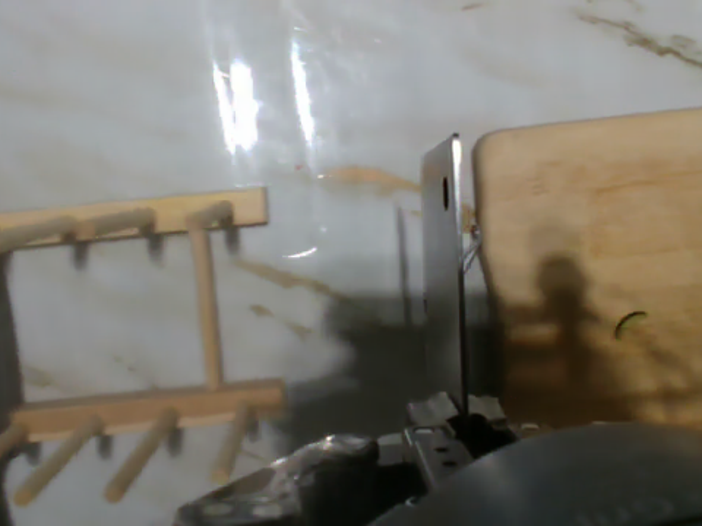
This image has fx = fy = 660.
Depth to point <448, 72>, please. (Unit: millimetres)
384mm.
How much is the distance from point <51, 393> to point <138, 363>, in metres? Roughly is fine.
0.05m.
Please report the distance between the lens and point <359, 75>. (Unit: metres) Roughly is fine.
0.38m.
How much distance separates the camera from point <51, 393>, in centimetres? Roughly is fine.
39cm.
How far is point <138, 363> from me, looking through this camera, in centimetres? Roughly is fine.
39cm.
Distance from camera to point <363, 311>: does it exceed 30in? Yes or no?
No.
